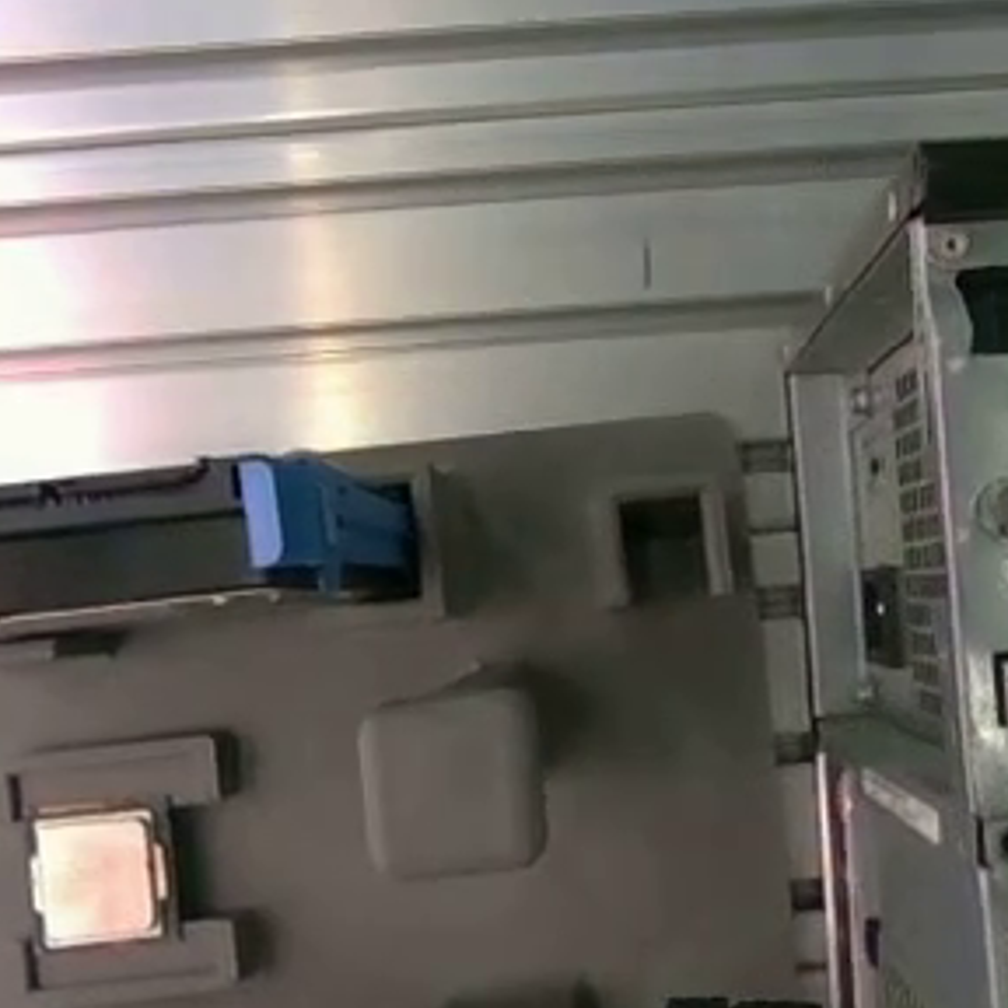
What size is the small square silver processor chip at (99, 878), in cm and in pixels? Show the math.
Real size: about 3.4 cm
Endpoints: (33, 878), (166, 878)
Size in the image = 166 - 33 = 133 px
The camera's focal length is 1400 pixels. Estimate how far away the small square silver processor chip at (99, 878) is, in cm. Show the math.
Distance from the camera = focal length * real size / size in the image = 1400 * 3.4 / 133 = 35.8 cm
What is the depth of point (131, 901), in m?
0.35
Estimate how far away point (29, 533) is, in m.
0.22
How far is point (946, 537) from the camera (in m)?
0.21
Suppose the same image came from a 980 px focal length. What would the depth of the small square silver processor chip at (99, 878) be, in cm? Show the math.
Distance from the camera = focal length * real size / size in the image = 980 * 3.4 / 133 = 25.1 cm
